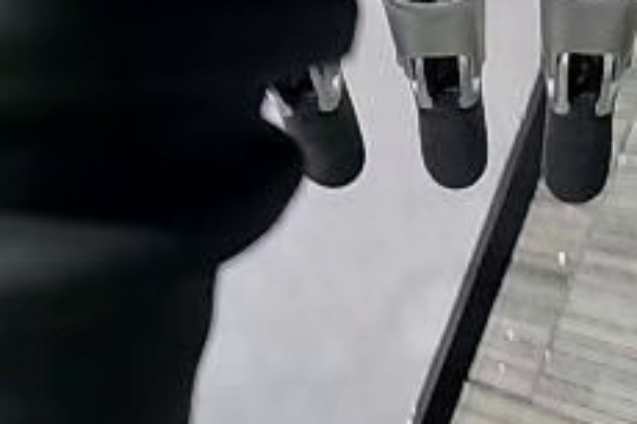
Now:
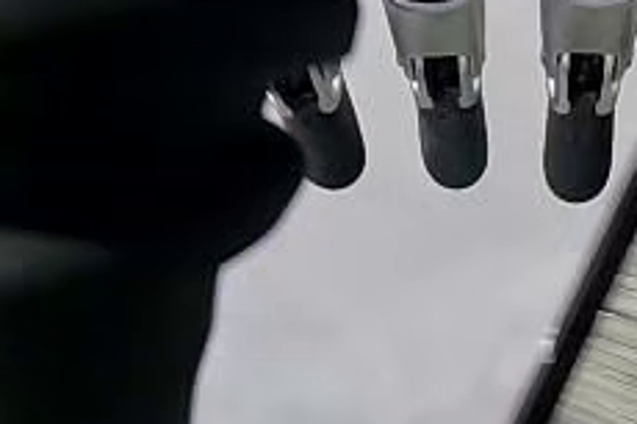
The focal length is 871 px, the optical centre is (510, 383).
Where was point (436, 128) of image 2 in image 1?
on the gripper
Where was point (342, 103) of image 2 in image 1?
on the gripper
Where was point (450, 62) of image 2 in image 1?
on the gripper
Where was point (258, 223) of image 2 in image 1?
on the gripper
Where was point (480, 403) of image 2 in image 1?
out of view
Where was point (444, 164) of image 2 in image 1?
on the gripper
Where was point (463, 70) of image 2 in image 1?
on the gripper
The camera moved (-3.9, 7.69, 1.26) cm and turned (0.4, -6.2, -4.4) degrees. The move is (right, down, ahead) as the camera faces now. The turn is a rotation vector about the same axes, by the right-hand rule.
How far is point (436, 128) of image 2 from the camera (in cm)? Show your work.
Match in image 1: it moves with the camera, so can't triangulate
Depth by eye ≈ 17.5 cm
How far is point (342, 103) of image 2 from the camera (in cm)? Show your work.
Match in image 1: it moves with the camera, so can't triangulate
Depth by eye ≈ 15.4 cm
